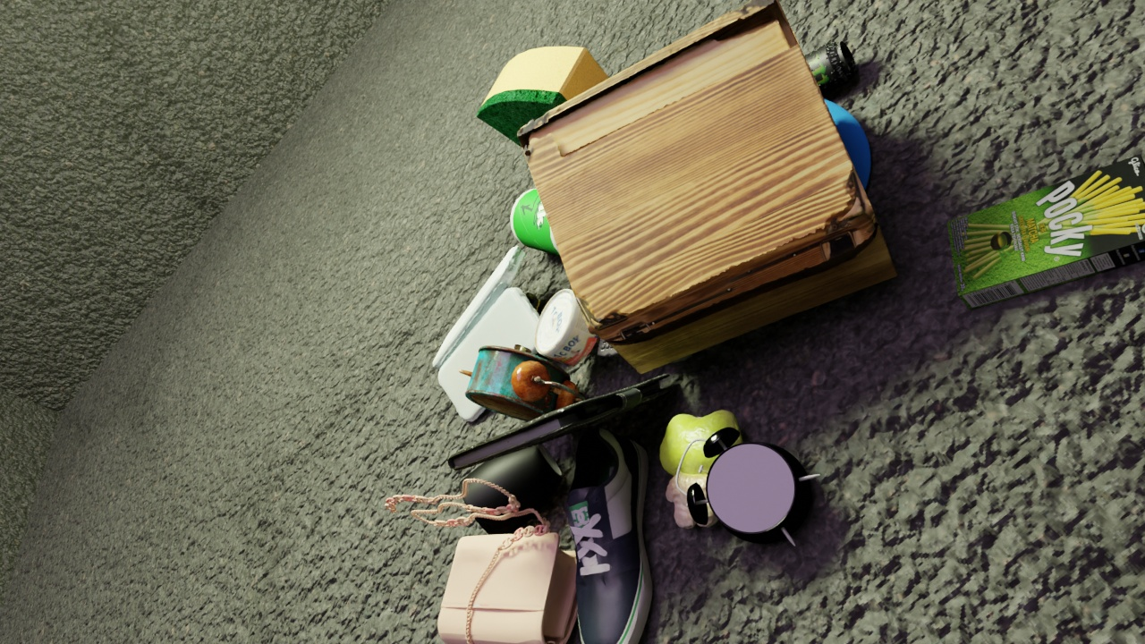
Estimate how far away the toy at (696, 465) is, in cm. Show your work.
Edge pixels: (721, 410), (682, 528)
Physical size ≈ 12.0 cm
Size in the image = √((721 − 682)² + (528 − 410)²) = 124 px
Focal length ≈ 820 px
Depth = focal length × physical size / size in the image = 820 × 12.0 / 124 = 79.4 cm
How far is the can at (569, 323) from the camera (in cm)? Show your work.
Edge pixels: (568, 288), (568, 367)
Physical size ≈ 9.3 cm
Size in the image = 367 − 288 = 79 px
Depth = focal length × physical size / size in the image = 820 × 9.3 / 79 = 96.5 cm
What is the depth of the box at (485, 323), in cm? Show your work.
Edge pixels: (520, 246), (467, 421)
Physical size ≈ 25.0 cm
Size in the image = √((520 − 467)² + (421 − 246)²) = 183 px
Depth = focal length × physical size / size in the image = 820 × 25.0 / 183 = 112.0 cm
